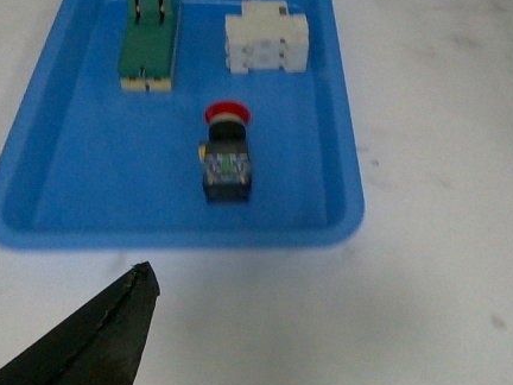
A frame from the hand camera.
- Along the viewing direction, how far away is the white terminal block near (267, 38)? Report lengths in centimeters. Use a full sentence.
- From where the picture was taken, the white terminal block near (267, 38) is about 42.8 cm away.
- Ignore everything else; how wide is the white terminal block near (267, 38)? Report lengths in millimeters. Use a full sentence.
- Width-wise, the white terminal block near (267, 38) comes in at 74 mm.
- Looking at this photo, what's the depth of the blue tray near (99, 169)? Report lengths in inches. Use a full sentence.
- Looking through the camera, the blue tray near (99, 169) is about 14.8 in away.
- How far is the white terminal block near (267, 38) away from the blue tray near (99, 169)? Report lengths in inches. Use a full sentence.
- Taking depth into account, the white terminal block near (267, 38) and the blue tray near (99, 169) are 7.2 in apart.
